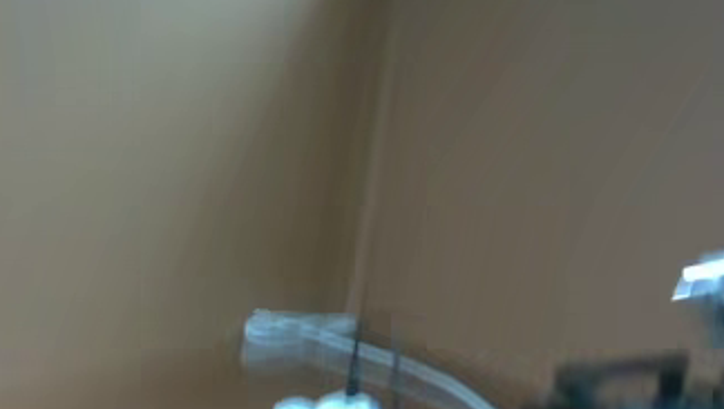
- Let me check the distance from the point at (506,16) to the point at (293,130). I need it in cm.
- Measured in 3D, the distance from the point at (506,16) to the point at (293,130) is 33.8 centimetres.
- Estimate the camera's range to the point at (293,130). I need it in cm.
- Looking through the camera, the point at (293,130) is about 101.7 centimetres away.
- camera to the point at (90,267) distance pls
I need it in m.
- The camera is separated from the point at (90,267) by 0.773 metres.
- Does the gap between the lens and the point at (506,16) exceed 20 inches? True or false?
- true
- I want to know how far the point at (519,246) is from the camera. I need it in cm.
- The point at (519,246) sits 103.7 centimetres from the camera.
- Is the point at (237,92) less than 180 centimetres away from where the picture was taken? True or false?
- true
